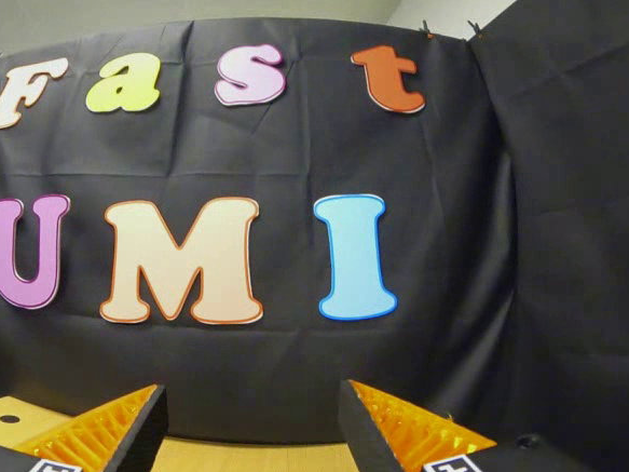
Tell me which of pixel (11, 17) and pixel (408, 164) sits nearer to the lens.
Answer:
Pixel (408, 164)
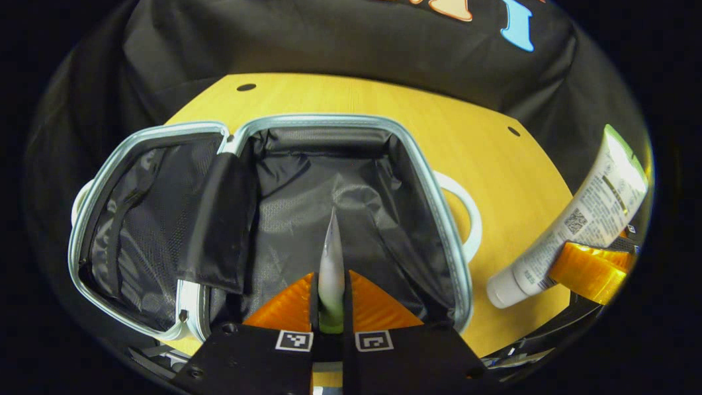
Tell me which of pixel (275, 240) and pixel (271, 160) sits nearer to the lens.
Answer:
Pixel (275, 240)
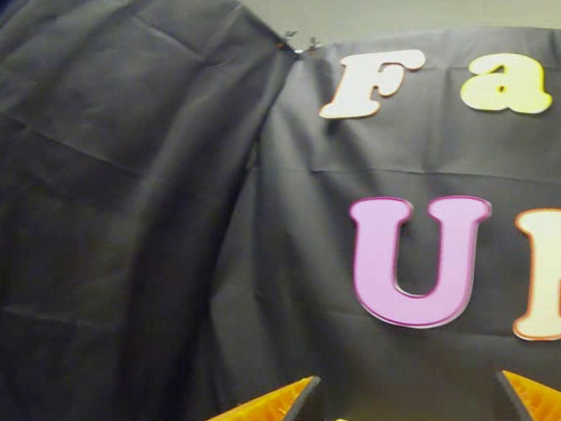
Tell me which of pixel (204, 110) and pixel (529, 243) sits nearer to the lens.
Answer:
Pixel (529, 243)
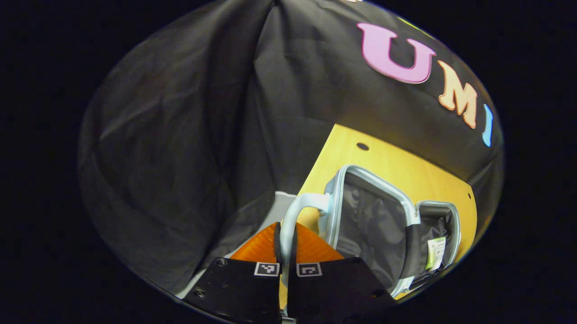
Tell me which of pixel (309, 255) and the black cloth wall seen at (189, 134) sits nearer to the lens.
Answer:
Pixel (309, 255)
